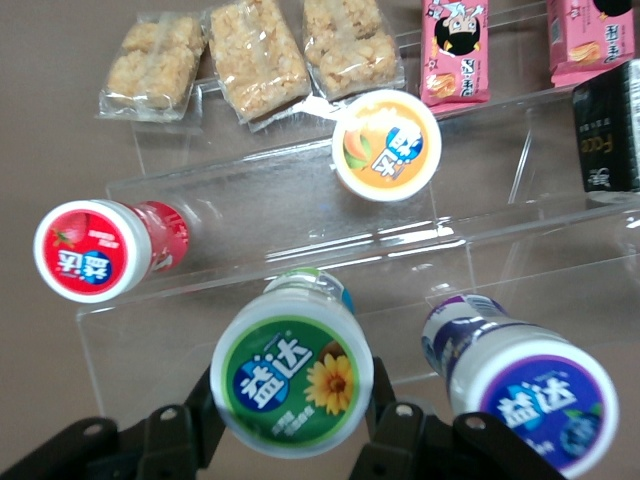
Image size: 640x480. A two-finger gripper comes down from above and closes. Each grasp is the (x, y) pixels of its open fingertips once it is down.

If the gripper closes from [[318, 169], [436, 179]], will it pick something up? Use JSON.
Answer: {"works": true}

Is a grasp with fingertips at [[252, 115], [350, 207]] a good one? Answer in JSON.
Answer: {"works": false, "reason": "finger_hits_object"}

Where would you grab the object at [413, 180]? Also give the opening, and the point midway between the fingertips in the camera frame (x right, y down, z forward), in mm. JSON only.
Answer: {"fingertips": [[327, 111], [430, 197]], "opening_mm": 76, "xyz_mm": [31, -49, 219]}

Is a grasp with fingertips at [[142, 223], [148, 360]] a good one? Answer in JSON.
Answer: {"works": false, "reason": "finger_hits_object"}

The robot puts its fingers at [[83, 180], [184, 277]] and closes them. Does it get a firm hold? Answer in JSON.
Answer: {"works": true}

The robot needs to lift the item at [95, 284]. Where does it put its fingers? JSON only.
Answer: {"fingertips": [[103, 183], [131, 309]]}

